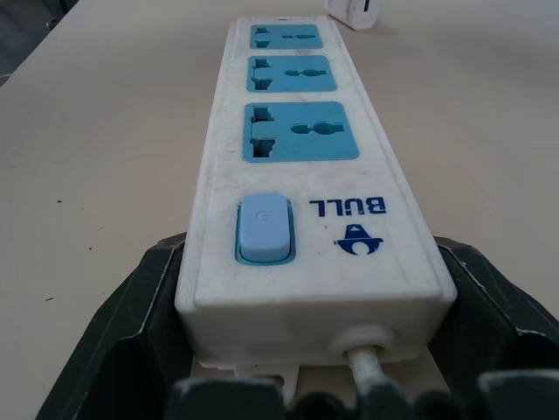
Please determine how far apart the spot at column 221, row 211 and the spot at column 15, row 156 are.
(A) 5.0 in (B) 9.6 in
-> A
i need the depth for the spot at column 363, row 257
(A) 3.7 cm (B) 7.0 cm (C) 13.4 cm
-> B
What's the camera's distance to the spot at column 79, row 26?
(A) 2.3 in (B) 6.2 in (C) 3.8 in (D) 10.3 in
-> D
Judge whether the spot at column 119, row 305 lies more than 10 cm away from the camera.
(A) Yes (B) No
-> B
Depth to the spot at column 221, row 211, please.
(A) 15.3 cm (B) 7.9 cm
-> B
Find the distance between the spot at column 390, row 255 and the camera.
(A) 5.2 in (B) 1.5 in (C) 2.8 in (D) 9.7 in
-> C
